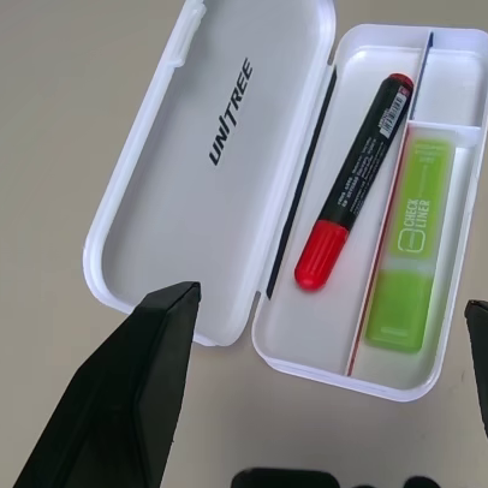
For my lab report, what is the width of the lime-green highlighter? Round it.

approximately 1 inch

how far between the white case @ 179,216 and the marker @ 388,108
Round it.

approximately 5 inches

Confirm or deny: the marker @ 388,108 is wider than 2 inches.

no

